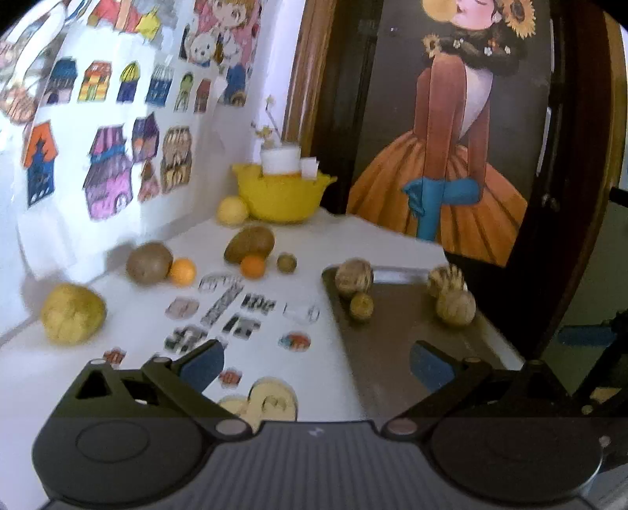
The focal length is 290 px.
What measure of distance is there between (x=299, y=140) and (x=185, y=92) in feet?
1.103

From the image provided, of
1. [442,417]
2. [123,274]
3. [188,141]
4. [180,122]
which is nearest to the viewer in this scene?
[442,417]

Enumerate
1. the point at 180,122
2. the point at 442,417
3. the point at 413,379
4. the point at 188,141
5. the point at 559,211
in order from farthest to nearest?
the point at 559,211
the point at 188,141
the point at 180,122
the point at 413,379
the point at 442,417

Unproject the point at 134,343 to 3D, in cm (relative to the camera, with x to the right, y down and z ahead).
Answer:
(-16.9, 6.7, 22.7)

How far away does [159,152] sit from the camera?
35.1 centimetres

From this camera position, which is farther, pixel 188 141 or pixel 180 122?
pixel 188 141

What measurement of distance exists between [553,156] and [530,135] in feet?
0.389

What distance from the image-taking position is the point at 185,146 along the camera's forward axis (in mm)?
410

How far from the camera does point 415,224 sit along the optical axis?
89.4cm

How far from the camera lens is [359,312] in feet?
1.050

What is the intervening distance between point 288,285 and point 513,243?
86.2cm

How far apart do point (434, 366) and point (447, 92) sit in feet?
2.948

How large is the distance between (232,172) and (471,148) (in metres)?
0.704

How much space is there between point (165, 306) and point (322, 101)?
0.601 metres

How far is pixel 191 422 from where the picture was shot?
60 millimetres

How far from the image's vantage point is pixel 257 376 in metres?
0.231

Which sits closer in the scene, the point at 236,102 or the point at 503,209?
the point at 236,102

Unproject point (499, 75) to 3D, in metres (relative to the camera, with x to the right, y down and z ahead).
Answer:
(0.576, -0.617, 0.623)

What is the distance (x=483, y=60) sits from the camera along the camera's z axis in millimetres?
614

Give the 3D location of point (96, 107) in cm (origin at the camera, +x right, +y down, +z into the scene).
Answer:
(-24.1, -18.1, 21.2)

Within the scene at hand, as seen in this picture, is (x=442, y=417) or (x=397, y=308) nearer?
(x=442, y=417)

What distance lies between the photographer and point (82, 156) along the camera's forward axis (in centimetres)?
22.2

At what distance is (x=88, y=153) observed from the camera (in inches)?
9.05
